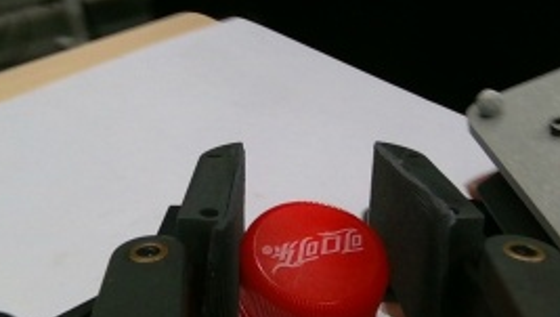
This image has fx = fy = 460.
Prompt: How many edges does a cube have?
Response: A cube has 12 edges.

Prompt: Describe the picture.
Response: A red bottle cap with white lettering sits between two dark gripper jaws, with a white surface behind it.

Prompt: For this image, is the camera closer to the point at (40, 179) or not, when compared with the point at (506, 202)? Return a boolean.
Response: false

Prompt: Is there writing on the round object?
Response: Yes, there's white writing on it.

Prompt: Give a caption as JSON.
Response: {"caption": "A red cap between the dark jaws of a gripper"}

